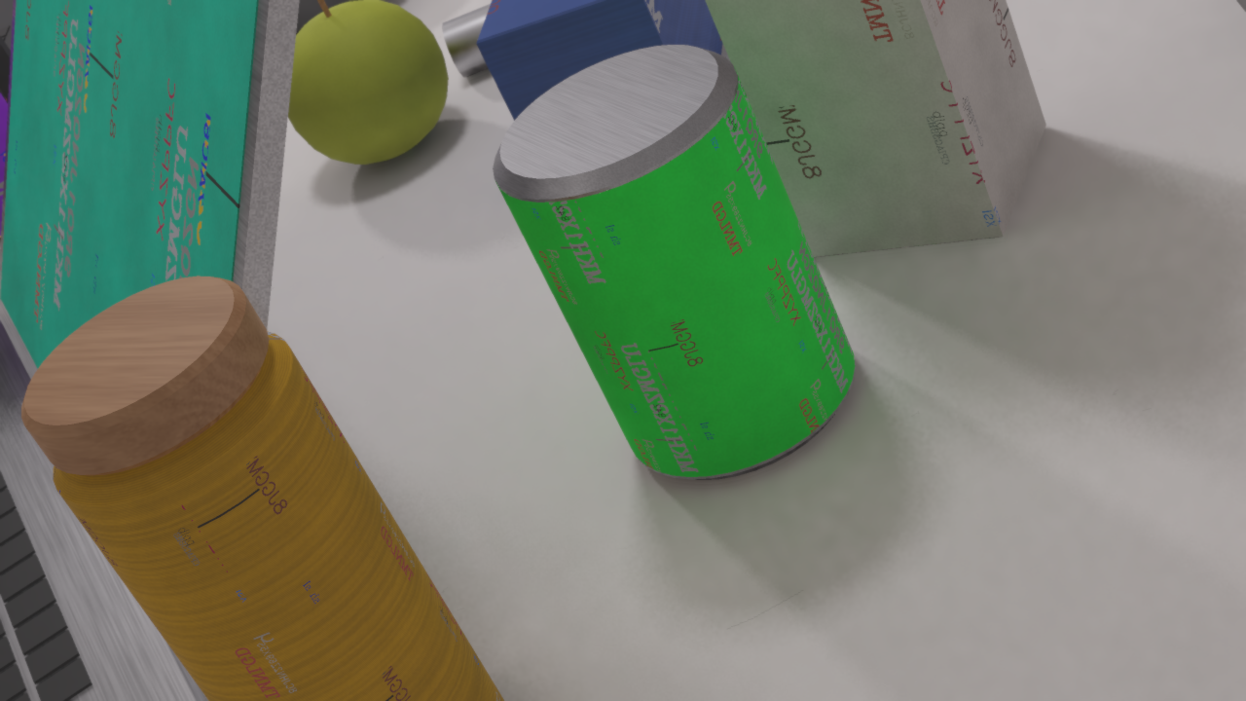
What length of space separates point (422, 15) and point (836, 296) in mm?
422

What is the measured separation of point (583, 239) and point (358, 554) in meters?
0.114

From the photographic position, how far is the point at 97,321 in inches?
18.32

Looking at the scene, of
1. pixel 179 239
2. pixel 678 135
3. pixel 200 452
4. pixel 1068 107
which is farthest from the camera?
pixel 1068 107

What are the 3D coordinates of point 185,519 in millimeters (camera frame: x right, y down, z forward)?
(-98, 38, 435)

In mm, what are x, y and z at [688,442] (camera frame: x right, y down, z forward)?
(19, 27, 563)

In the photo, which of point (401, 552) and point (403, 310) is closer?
point (401, 552)

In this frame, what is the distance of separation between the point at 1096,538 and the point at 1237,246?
0.400ft

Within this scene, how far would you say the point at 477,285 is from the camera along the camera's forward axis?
73.0cm

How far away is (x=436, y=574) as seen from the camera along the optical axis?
59.3 cm

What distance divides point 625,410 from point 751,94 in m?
0.117

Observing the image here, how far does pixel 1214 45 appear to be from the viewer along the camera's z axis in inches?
25.98

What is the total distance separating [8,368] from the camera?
0.808 meters

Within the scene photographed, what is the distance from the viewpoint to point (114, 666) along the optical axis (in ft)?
1.968

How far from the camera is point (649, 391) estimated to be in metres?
0.555

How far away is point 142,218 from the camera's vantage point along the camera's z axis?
2.031ft

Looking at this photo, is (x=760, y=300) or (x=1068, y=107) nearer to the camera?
(x=760, y=300)
